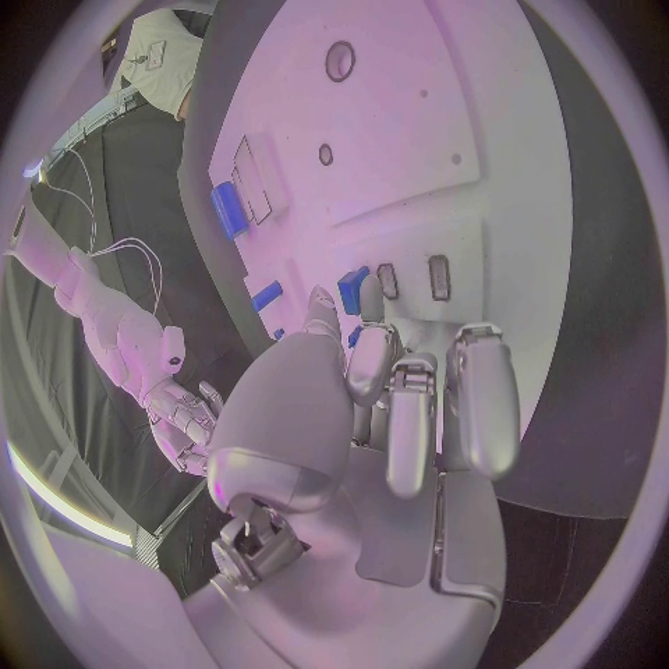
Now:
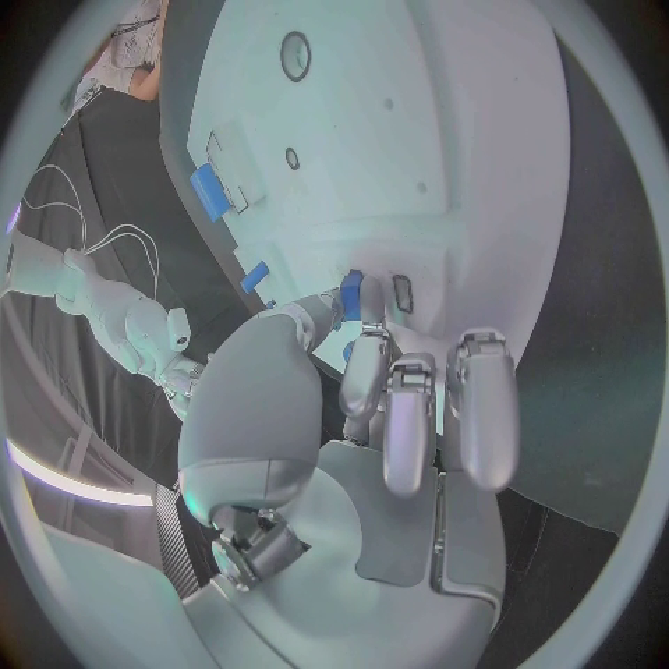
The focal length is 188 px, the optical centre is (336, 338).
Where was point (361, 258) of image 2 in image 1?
[392, 250]
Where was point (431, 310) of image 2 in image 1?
[469, 291]
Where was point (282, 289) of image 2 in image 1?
[295, 311]
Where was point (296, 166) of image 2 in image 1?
[329, 162]
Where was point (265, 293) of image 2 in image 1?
[273, 319]
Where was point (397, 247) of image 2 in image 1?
[433, 228]
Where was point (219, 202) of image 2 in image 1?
[237, 219]
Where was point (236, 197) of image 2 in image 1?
[258, 205]
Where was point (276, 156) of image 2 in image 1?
[308, 157]
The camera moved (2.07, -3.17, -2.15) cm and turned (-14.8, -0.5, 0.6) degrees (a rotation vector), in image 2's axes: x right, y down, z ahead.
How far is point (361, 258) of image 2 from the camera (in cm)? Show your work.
Same point in image 1: (392, 250)
Lens distortion: too large to triangulate
Depth ≈ 12.0 cm
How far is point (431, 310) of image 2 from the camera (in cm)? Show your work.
Same point in image 1: (469, 291)
Lens distortion: too large to triangulate
Depth ≈ 10.4 cm
